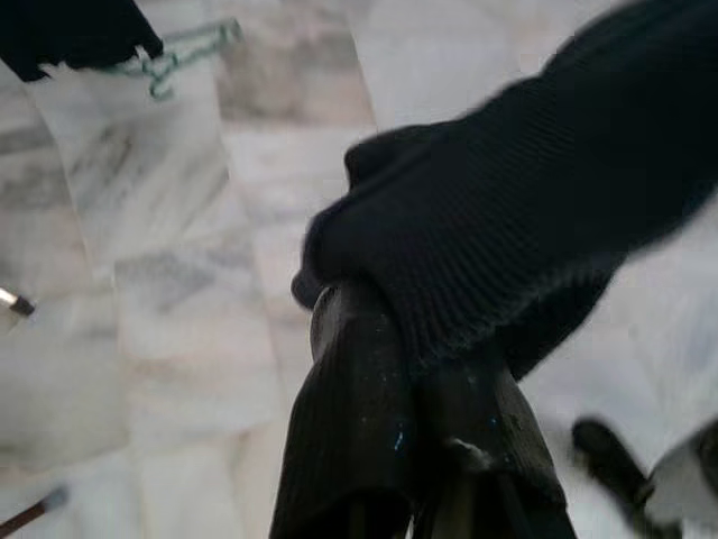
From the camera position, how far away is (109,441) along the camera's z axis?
73.2cm

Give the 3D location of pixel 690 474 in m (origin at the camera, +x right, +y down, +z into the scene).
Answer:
(0.300, 0.191, 0.420)

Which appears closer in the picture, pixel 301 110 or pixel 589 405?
pixel 589 405

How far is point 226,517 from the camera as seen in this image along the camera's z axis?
0.685 metres

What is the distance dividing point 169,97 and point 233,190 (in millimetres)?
256

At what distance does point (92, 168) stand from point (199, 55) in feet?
1.035

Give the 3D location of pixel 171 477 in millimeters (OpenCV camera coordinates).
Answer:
(-305, 328, 705)

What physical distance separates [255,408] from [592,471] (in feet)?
1.690

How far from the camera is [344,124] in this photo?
87.5cm

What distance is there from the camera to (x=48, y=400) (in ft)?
2.512

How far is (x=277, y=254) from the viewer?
80.3 cm

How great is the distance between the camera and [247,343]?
75.4cm

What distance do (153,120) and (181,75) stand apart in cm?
11.4

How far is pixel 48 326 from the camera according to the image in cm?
79.2

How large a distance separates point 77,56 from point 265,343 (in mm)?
581

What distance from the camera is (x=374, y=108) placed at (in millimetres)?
883

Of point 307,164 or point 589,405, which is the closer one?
point 589,405

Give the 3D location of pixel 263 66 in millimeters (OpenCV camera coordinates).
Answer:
(-210, -409, 920)

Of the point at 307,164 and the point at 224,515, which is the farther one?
the point at 307,164

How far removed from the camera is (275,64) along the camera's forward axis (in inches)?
36.24

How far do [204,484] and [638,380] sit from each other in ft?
2.278
